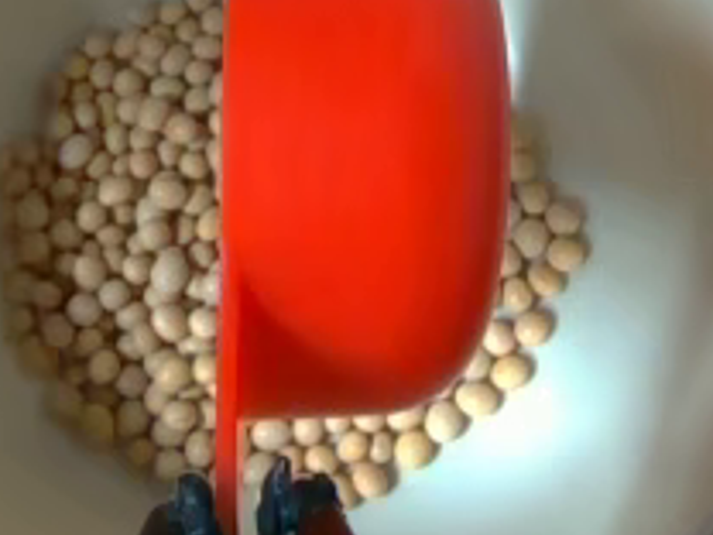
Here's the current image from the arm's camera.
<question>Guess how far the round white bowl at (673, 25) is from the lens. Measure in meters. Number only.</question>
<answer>0.190</answer>
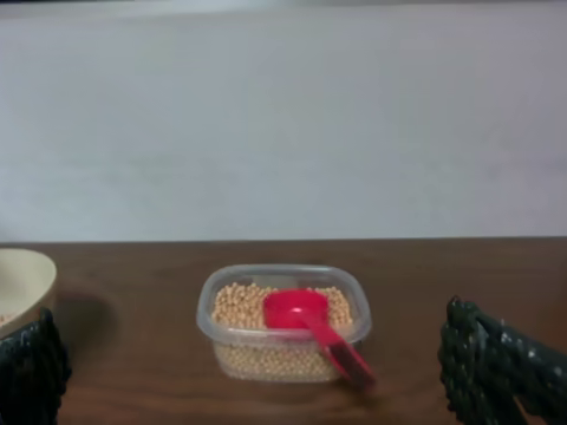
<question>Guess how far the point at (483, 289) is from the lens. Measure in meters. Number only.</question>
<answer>0.531</answer>
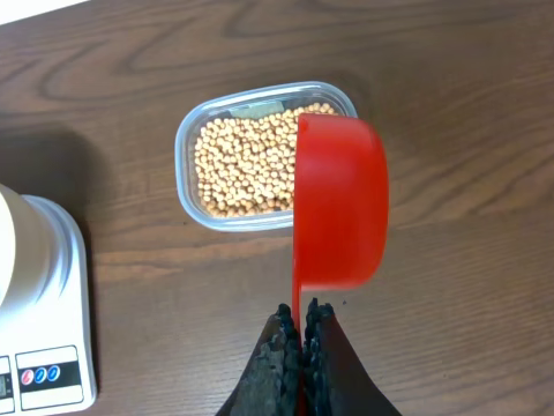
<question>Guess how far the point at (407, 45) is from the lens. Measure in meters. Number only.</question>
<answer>0.388</answer>
